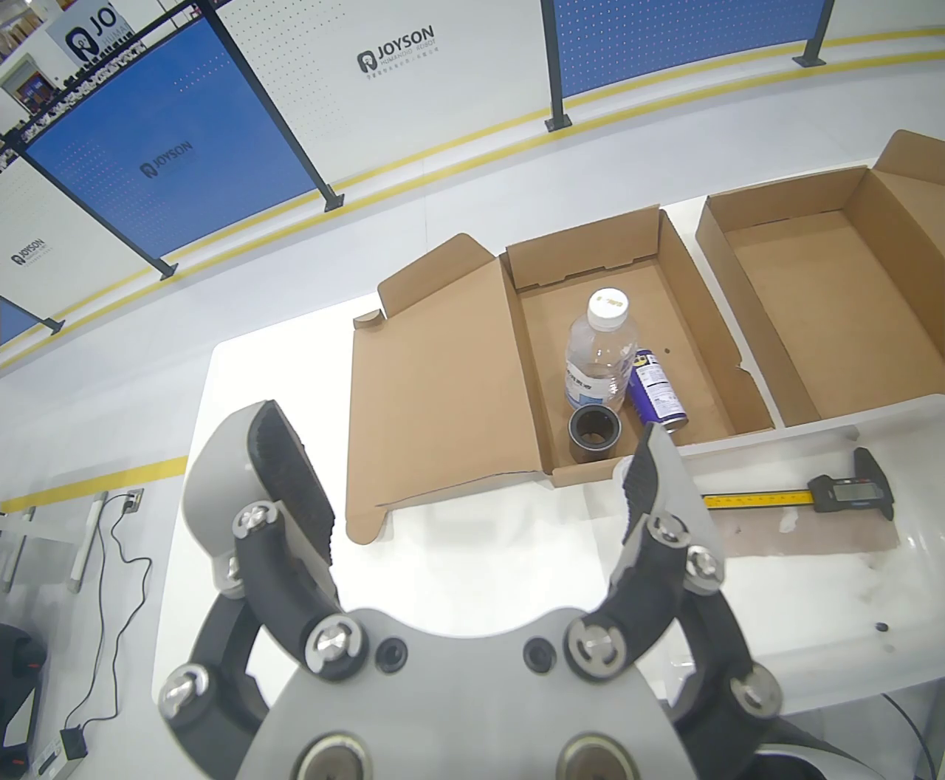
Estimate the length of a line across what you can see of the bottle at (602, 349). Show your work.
Real size ≈ 5.7 cm
Edge pixels: (568, 342), (634, 356)
Size in the image = √((634 − 568)² + (356 − 342)²) = 67 px
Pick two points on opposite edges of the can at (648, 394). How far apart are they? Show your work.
Real size ≈ 4.4 cm
Edge pixels: (632, 403), (670, 383)
Size in the image = √((670 − 632)² + (403 − 383)²) = 43 px
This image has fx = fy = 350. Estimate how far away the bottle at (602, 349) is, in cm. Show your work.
Depth = focal length × real size ÷ size in the image = 350 × 5.7 ÷ 67 = 29.8 cm
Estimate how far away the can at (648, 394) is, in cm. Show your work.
Depth = focal length × real size ÷ size in the image = 350 × 4.4 ÷ 43 = 35.8 cm
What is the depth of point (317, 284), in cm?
201.8
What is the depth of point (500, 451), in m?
0.383
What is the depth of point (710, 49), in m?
1.744
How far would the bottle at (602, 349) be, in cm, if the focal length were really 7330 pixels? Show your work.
Depth = focal length × real size ÷ size in the image = 7330 × 5.7 ÷ 67 = 623.6 cm
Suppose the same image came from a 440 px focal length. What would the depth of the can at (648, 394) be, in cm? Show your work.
Depth = focal length × real size ÷ size in the image = 440 × 4.4 ÷ 43 = 45.0 cm
